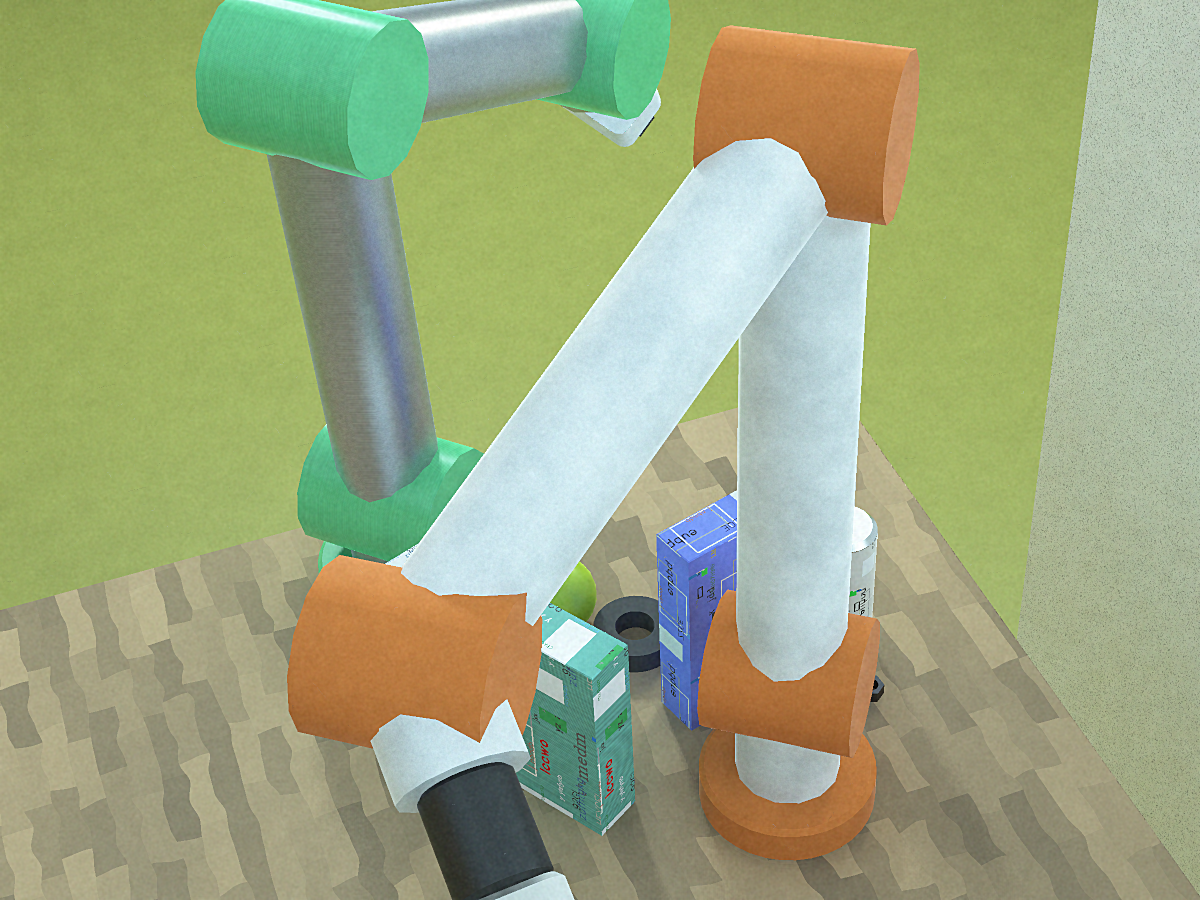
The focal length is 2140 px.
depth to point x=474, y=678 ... 111 centimeters.
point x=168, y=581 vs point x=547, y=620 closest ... Point x=547, y=620.
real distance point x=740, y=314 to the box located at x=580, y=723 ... 44 centimeters.
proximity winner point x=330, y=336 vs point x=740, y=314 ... Point x=740, y=314.
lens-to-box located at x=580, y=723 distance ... 152 centimeters.
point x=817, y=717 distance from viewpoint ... 148 centimeters.
